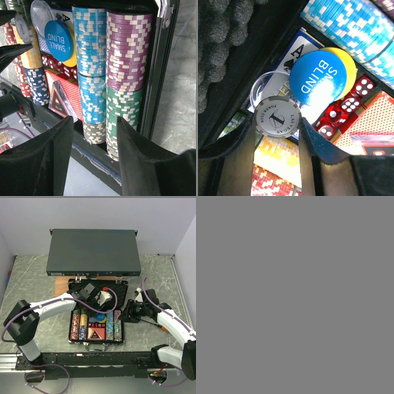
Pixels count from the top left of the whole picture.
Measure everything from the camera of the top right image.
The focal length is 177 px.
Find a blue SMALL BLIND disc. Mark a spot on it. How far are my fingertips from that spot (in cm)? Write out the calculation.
Where the fingertips would meet: pixel (279, 119), depth ≈ 14.9 cm
Blue SMALL BLIND disc: pixel (318, 77), depth ≈ 15.1 cm
Ahead = object depth - fingertip depth = 15.1 - 14.9 = 0.2 cm
Right of the fingertips ≈ 3.3 cm
Down from the fingertips ≈ -3.6 cm
Total distance = √(ahead² + right² + down²) = √(0.2² + 3.3² + (-3.6)²) = 4.9 cm
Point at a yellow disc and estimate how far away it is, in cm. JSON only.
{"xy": [348, 61], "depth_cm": 15.1}
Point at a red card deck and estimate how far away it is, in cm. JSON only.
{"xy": [379, 122], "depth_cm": 18.0}
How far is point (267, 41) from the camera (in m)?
0.142
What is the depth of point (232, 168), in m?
0.067
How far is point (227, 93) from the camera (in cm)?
15.8
